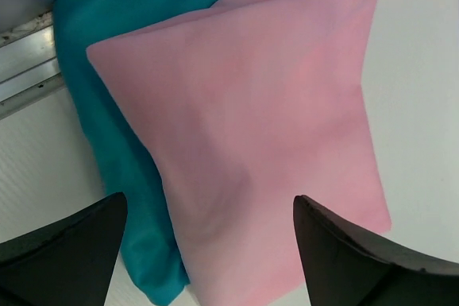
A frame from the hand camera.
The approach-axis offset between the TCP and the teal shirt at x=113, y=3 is 10.0 centimetres.
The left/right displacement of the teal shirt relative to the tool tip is 5.8 centimetres left.
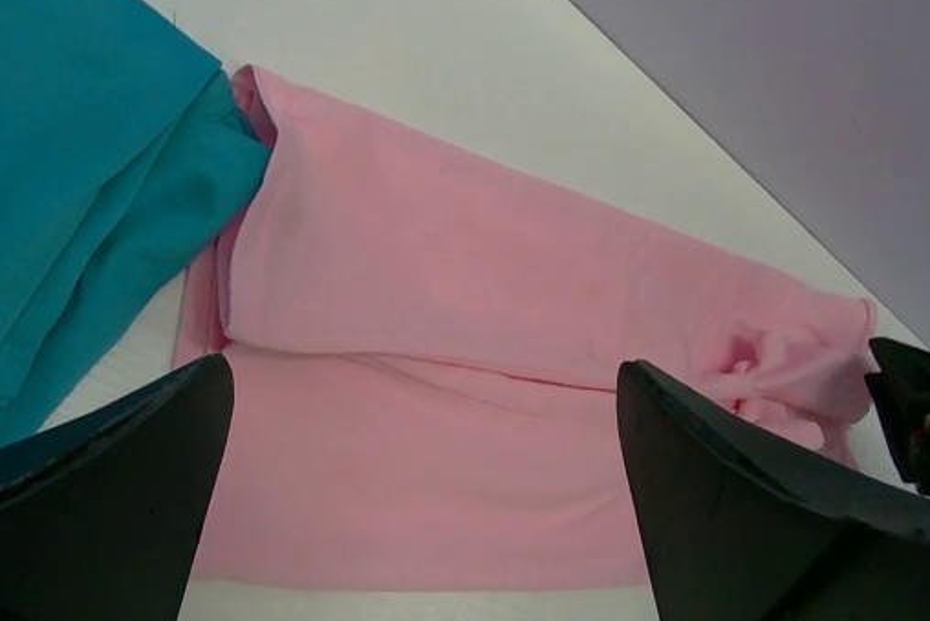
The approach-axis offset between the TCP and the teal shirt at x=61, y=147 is 10.9 centimetres.
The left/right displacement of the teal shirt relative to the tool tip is 13.0 centimetres left.
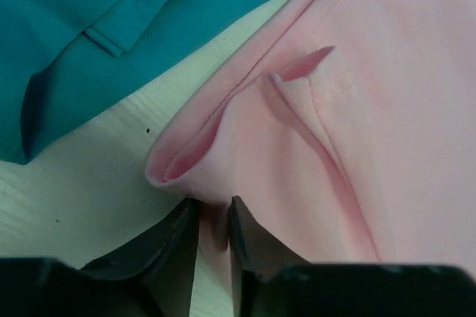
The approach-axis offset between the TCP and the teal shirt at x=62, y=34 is 1.9 centimetres.
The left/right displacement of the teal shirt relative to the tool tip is 4.9 centimetres left.
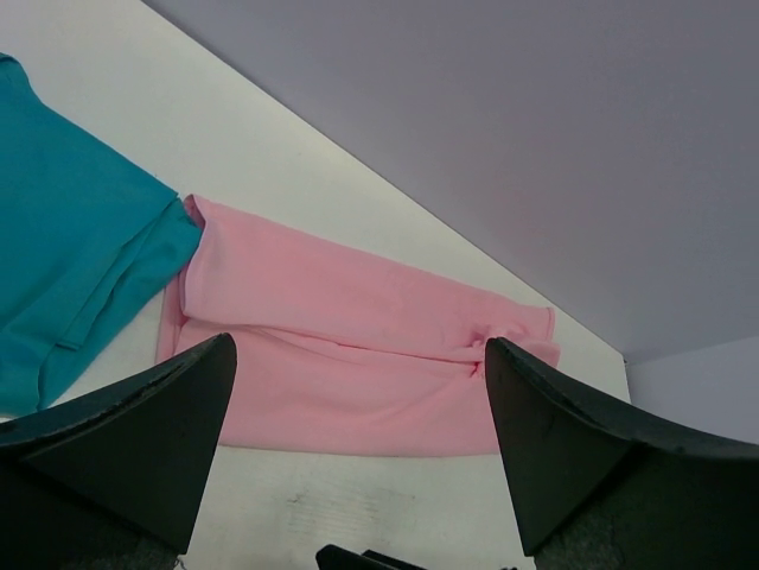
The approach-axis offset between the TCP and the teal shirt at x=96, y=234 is 16.4 centimetres.
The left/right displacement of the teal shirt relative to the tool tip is 20.5 centimetres left.
